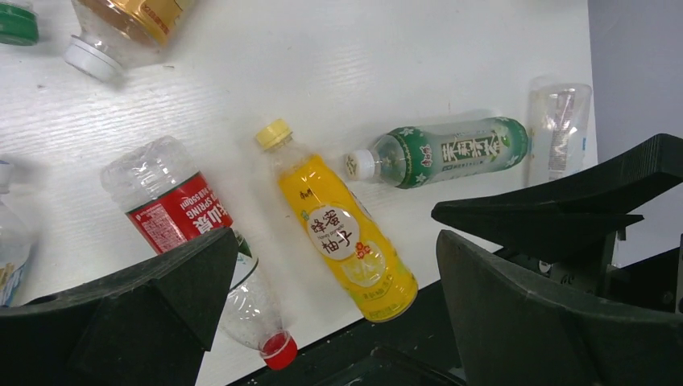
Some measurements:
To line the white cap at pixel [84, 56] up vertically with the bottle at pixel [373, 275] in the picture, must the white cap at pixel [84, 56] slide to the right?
Yes.
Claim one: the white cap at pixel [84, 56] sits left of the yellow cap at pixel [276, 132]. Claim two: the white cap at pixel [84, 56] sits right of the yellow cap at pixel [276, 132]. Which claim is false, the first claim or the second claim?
The second claim.
